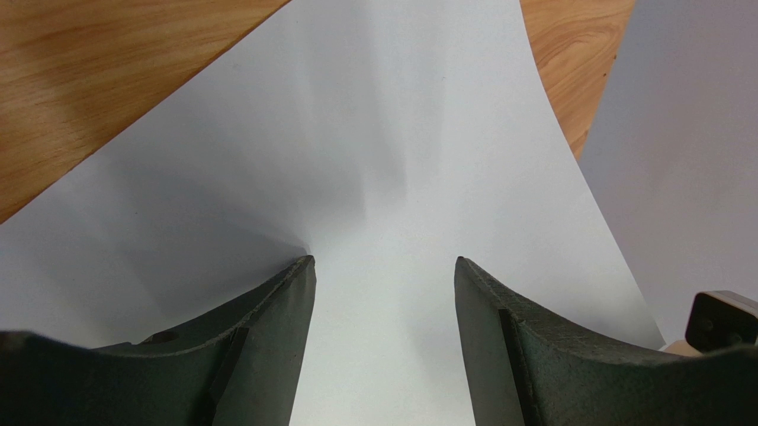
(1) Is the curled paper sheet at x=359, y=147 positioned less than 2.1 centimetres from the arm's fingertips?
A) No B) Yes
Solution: A
